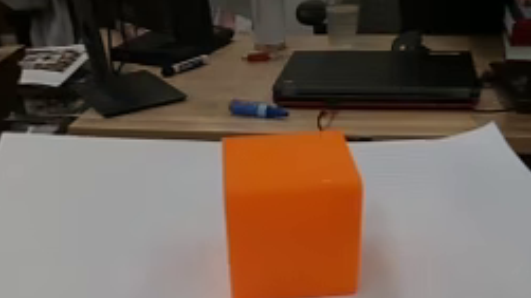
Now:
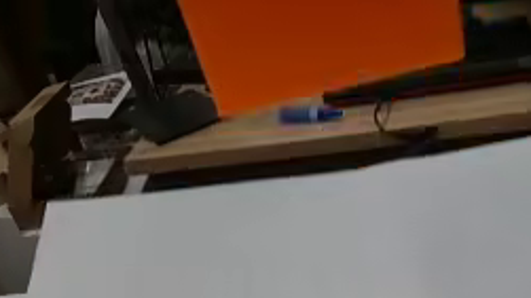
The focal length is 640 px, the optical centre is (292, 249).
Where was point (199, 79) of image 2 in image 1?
[158, 62]
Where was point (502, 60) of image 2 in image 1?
[440, 87]
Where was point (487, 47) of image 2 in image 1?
[429, 74]
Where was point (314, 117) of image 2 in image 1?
[262, 113]
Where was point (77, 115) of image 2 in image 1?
[26, 78]
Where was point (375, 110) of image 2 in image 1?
[319, 116]
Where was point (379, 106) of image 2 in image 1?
[323, 113]
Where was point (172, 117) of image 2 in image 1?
[123, 93]
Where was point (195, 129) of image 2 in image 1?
[145, 108]
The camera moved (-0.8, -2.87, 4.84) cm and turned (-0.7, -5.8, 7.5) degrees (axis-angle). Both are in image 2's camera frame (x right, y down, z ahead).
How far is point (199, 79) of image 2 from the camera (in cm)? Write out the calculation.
In image 1: (158, 62)
Lens distortion: small
Without the rotation = (158, 62) rotated by (0.7, 5.8, -7.5) degrees = (201, 72)
Parallax in y = 72 - 79 = -7 px, too small to triangulate
Depth by eye: about 136.2 cm
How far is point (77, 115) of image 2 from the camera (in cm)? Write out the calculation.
In image 1: (26, 78)
Lens distortion: small
Without the rotation = (26, 78) rotated by (0.7, 5.8, -7.5) degrees = (79, 107)
Parallax in y = 107 - 115 = -8 px, too small to triangulate
Depth by eye: about 161.1 cm
